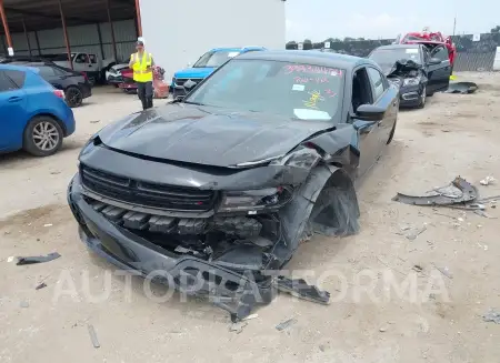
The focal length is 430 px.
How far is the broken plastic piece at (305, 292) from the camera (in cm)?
291.2
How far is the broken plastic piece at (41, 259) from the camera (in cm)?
346.1
